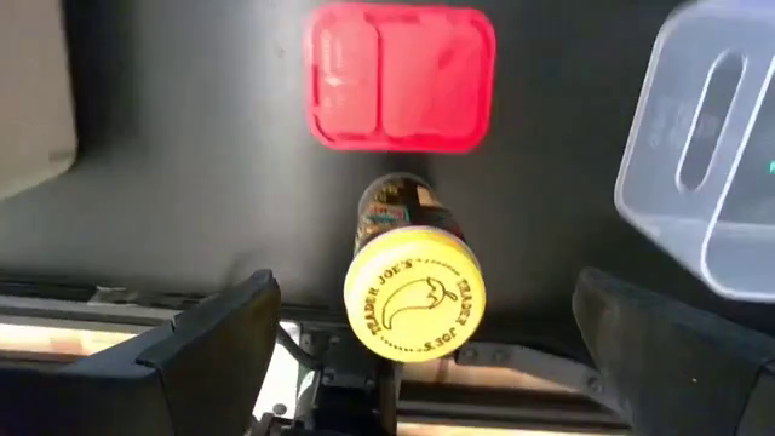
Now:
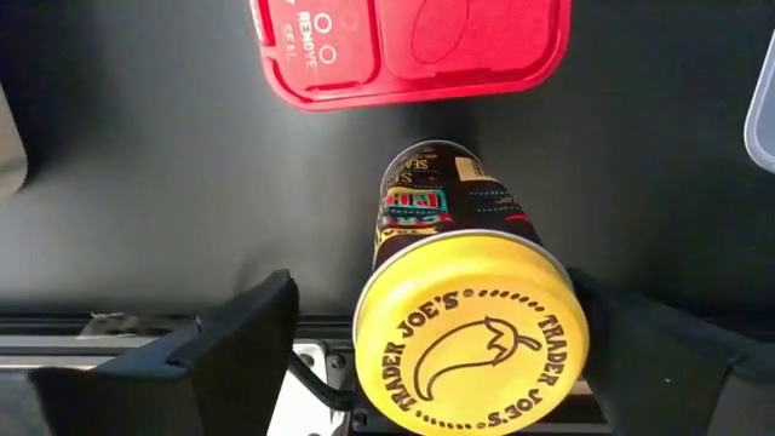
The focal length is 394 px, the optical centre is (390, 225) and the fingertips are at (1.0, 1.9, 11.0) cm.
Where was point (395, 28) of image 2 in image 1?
[391, 106]
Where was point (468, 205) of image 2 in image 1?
[423, 218]
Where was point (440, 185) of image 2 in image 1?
[405, 204]
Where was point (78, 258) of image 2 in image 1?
[93, 237]
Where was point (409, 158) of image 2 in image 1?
[385, 184]
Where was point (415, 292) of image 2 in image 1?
[388, 257]
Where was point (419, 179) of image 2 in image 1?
[391, 199]
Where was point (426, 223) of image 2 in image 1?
[395, 225]
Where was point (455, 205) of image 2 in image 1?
[415, 217]
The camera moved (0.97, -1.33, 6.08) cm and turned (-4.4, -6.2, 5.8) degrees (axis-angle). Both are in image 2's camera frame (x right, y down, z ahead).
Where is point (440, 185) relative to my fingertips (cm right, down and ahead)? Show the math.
In image 1: (405, 204)
Lens distortion: small, but the point shifts too little to triangulate reliably
Depth: about 11.5 cm
Right of the camera = (x - centre x) * depth / focal length = (440 - 390) * 11.5 / 394 = 1.5 cm
Down from the camera = (y - centre y) * depth / focal length = (185 - 225) * 11.5 / 394 = -1.2 cm
From the fingertips = (right, down, depth) - fingertips = (1.5, -1.2, 11.5) - (1.0, 1.9, 11.0) = (0.5, -3.1, 0.5) cm
Would the fingertips close on that exact spot? no
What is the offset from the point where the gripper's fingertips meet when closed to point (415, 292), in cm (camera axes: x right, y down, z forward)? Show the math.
In image 1: (388, 257)
Lens distortion: small
With the camera's turn undone = (388, 257) rotated by (4.4, 6.2, -5.8) degrees = (432, 225)
Parallax in y = 225 - 292 = -67 px
Pixels from centre = 225 - 225 = 0 px
Depth = (focal length * move down - pixels from centre * move ahead) / parallax = (394 * (-1.33) - 0 * 6.08) / (-67) = (-524.02 - 0) / (-67) = -524.02 / (-67) = 7.8 cm
Right of the camera = (x - centre x) * depth / focal length = (415 - 390) * 7.8 / 394 = 0.5 cm
Down from the camera = (y - centre y) * depth / focal length = (292 - 225) * 7.8 / 394 = 1.3 cm
From the fingertips = (right, down, depth) - fingertips = (0.5, 1.3, 7.8) - (1.0, 1.9, 11.0) = (-0.5, -0.6, -3.2) cm
Would the fingertips close on that exact spot? maybe
